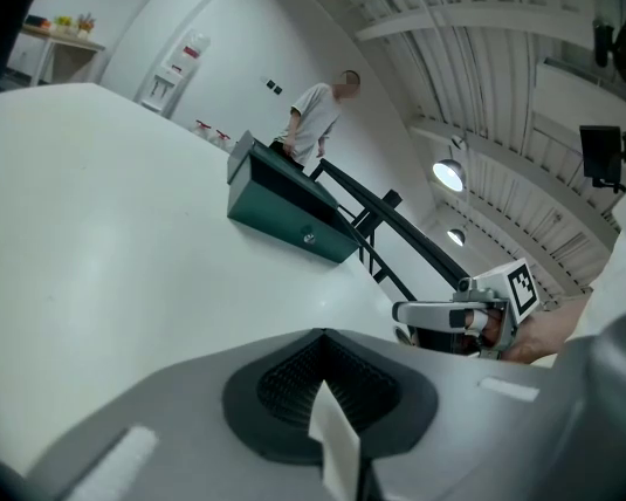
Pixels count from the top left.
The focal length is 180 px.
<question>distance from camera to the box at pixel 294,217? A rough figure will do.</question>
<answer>about 24 cm</answer>
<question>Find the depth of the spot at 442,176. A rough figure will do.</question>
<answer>about 197 cm</answer>
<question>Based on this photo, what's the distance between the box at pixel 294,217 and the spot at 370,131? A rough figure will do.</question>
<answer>about 305 cm</answer>
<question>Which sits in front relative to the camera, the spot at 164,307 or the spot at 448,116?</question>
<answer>the spot at 164,307</answer>
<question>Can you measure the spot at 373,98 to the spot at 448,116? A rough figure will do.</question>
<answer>about 123 cm</answer>
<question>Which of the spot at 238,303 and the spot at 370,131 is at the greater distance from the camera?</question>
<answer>the spot at 370,131</answer>
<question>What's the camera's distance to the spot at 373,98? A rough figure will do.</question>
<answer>about 214 cm</answer>
